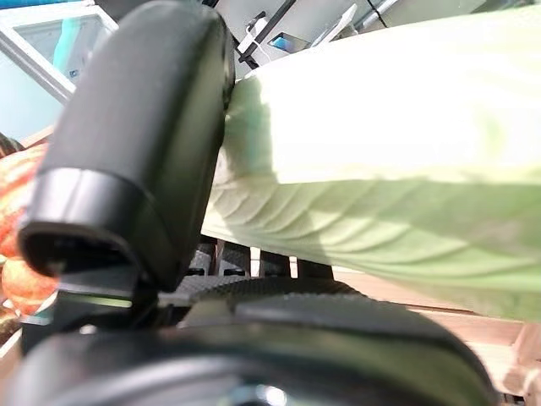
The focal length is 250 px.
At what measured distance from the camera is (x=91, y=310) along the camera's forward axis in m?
0.050

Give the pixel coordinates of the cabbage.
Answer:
(381, 153)
